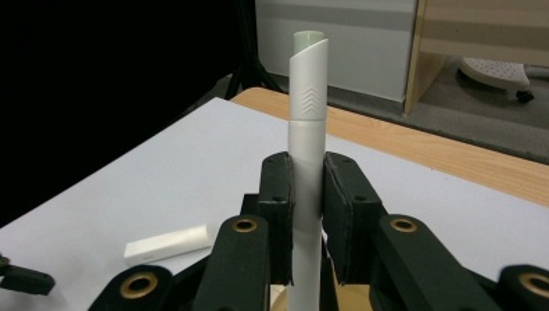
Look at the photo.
The distance between the lens and the spot at pixel (359, 246) is three inches.
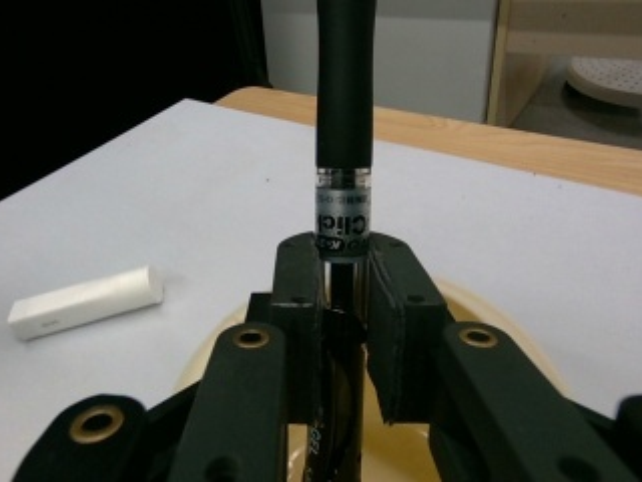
The distance between the lens and the spot at pixel (418, 304) is three inches.
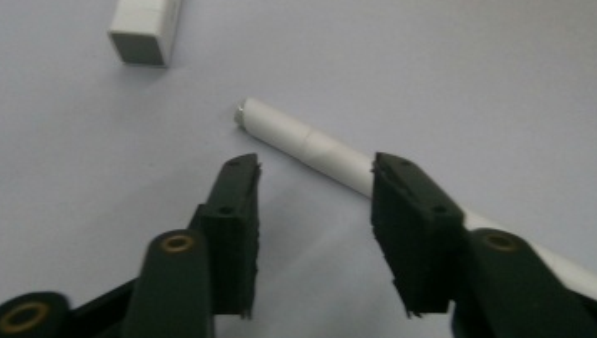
The distance between the lens and the spot at pixel (457, 251) is three inches.
